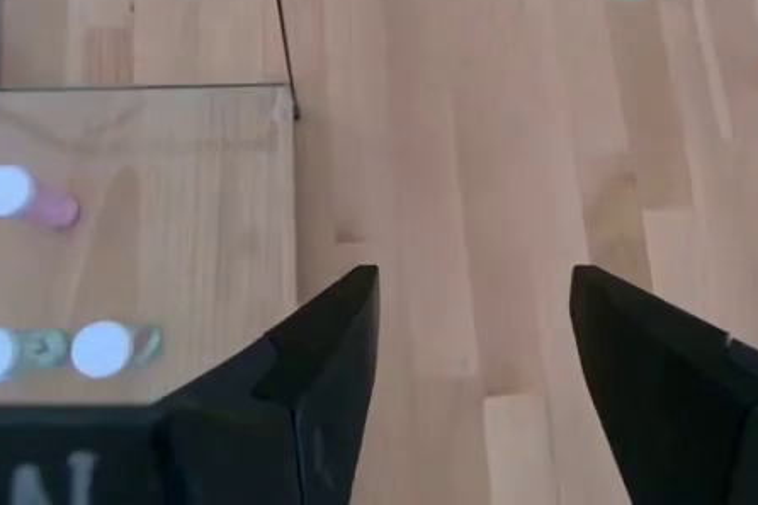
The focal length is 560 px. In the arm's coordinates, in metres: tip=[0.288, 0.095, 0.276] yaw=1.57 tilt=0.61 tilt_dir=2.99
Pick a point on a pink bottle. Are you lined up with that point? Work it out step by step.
Pink bottle: pixel (9, 196)
Going straight down, the gripper lands at: (393, 321)
Gap right in the picture ≈ -0.199 m
Gap up in the picture ≈ 0.057 m
Picture right, in the arm's axes = (cos(yaw), sin(yaw)) = (cos(1.57), sin(1.57)) = (0.001, 1.000)
Picture up, in the arm's axes = (-sin(yaw), cos(yaw)) = (-1.000, 0.001)
Move = gap right × picture right + gap up × picture up = -0.199 × (0.001, 1.000) + 0.057 × (-1.000, 0.001) = (-0.057, -0.199) m
Goal = tip + move = (0.288, 0.095) + (-0.057, -0.199) = (0.231, -0.104) m
Distance to move = √((-0.057)² + (-0.199)²) = 0.207 m
Lined up (within 0.02 m)? 0.207 ≥ 0.02, so no
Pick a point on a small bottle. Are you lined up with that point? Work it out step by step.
Small bottle: pixel (116, 346)
Going straight down, the gripper lands at: (393, 321)
Gap right in the picture ≈ -0.140 m
Gap up in the picture ≈ -0.015 m
Picture right, in the arm's axes = (cos(yaw), sin(yaw)) = (cos(1.57), sin(1.57)) = (0.001, 1.000)
Picture up, in the arm's axes = (-sin(yaw), cos(yaw)) = (-1.000, 0.001)
Move = gap right × picture right + gap up × picture up = -0.140 × (0.001, 1.000) + (-0.015) × (-1.000, 0.001) = (0.015, -0.140) m
Goal = tip + move = (0.288, 0.095) + (0.015, -0.140) = (0.303, -0.045) m
Distance to move = √(0.015² + (-0.140)²) = 0.141 m
Lined up (within 0.02 m)? 0.141 ≥ 0.02, so no
